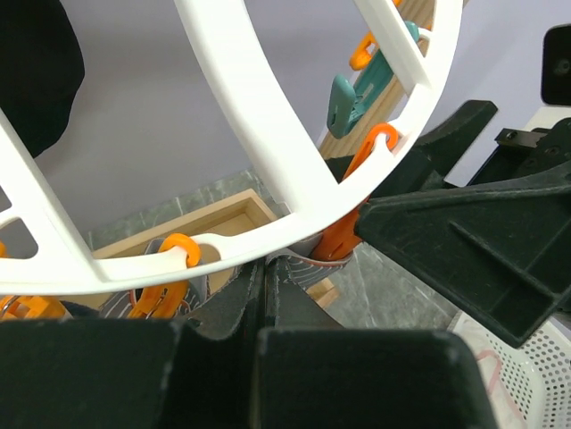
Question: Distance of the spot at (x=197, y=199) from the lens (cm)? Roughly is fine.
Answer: 63 cm

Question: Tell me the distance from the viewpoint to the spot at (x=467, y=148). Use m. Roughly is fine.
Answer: 0.20 m

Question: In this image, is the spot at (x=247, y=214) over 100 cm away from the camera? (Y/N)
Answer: N

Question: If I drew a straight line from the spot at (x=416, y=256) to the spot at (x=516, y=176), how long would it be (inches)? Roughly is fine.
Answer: 3 in

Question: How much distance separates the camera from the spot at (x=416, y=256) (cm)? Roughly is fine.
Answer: 13 cm

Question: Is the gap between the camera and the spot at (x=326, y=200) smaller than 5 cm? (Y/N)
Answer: N

